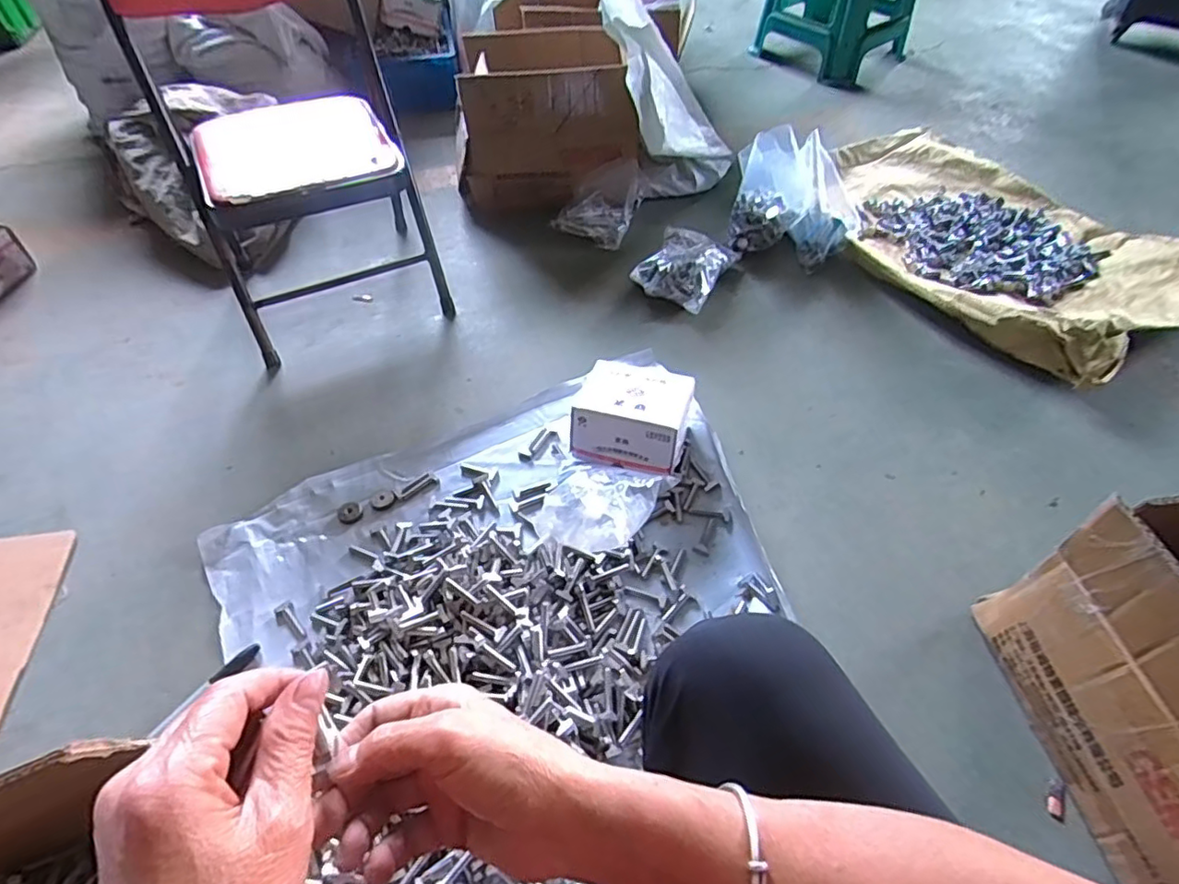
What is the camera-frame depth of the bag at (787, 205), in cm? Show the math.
Edge pixels: (812, 130), (811, 268)
Actual size across the view ≈ 24.9 cm
Size in the image = √((812 − 811)² + (268 − 130)²) = 138 px
Focal length ≈ 610 px
Depth = focal length × actual size ÷ size in the image = 610 × 24.9 ÷ 138 = 110.1 cm
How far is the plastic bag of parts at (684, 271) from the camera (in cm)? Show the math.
Edge pixels: (704, 234), (656, 298)
Actual size across the view ≈ 14.5 cm
Size in the image = √((704 − 656)² + (298 − 234)²) = 80 px
Depth = focal length × actual size ÷ size in the image = 610 × 14.5 ÷ 80 = 110.6 cm
